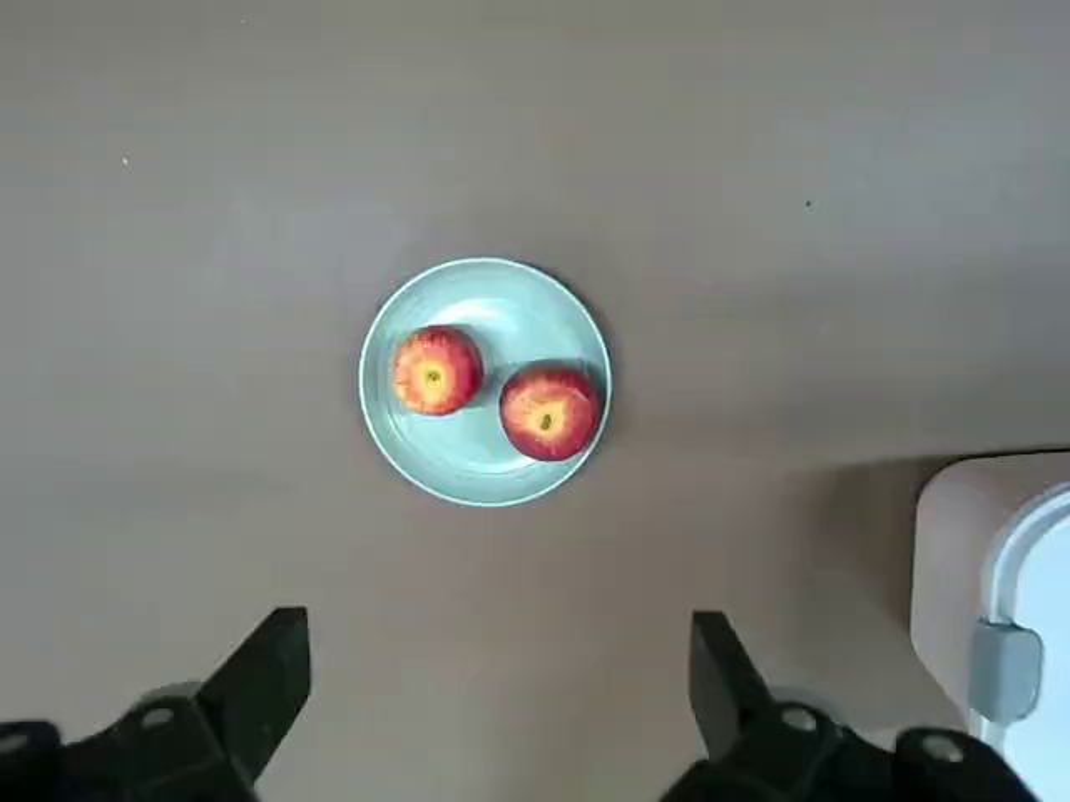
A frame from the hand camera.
[request] Which is closer to the camera if you compare the green plate and the lid?
A. the lid
B. the green plate
[reply] A. the lid
[request] is the green plate thinner than 40 centimeters across
A. No
B. Yes
[reply] B. Yes
[request] With the gripper opened to 20 centimeters, will the apple near column 437, row 360 fit between the fingers?
A. Yes
B. No
[reply] A. Yes
